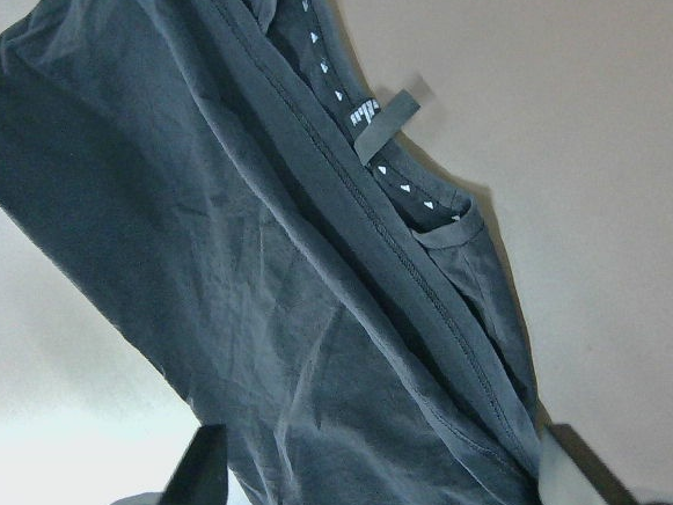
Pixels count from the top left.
In this image, the depth of the spot at <569, 503> is roughly 11.9 centimeters.
Measured in 3D, the distance from the spot at <663, 45> to the spot at <628, 393> is 17.2 centimeters.
Checking the spot at <628, 393> against the spot at <185, 307>, the one with less depth is the spot at <628, 393>.
The estimated depth of the spot at <276, 316> from the camera is 38.5 centimeters.
From the spot at <276, 316> to the spot at <569, 503> it is 28.2 centimeters.
Of the spot at <619, 156> and the spot at <285, 261>, the camera is closer to the spot at <619, 156>.
Relative to the camera, the spot at <663, 45> sits at a depth of 23.9 centimeters.
